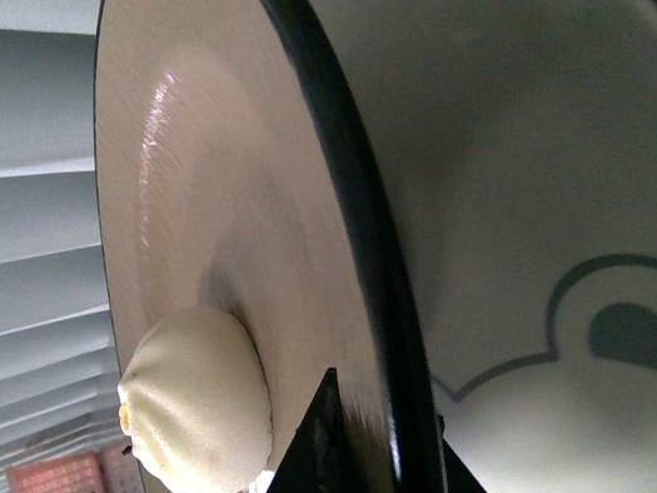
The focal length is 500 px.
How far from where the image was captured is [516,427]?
0.114m

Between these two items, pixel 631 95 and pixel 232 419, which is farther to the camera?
pixel 232 419

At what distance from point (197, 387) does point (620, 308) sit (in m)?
0.105

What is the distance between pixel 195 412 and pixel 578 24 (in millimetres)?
125

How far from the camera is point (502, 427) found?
0.386ft

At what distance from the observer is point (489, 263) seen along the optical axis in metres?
0.112

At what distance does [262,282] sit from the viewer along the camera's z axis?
13.7cm

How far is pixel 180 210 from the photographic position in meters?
0.181

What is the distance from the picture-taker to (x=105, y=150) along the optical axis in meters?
0.208

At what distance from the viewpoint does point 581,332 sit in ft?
0.319

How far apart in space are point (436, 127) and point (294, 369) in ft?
0.228

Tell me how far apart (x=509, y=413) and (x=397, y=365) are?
73 millimetres

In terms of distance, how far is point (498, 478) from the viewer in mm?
121

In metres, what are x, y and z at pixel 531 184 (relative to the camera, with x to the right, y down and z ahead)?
(0.040, -0.012, 0.101)

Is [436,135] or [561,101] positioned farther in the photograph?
[436,135]

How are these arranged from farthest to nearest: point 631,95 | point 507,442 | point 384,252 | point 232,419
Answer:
1. point 232,419
2. point 507,442
3. point 631,95
4. point 384,252

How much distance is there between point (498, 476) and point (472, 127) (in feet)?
0.273

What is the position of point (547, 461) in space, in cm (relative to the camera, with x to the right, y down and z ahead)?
(4.8, 4.7, 10.9)

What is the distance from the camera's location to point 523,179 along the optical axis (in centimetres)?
10.2

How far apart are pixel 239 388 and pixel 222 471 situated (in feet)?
0.075

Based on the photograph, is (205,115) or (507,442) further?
(205,115)

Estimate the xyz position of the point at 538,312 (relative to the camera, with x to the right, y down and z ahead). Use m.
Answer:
(0.043, 0.014, 0.104)

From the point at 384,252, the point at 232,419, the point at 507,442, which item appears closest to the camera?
the point at 384,252
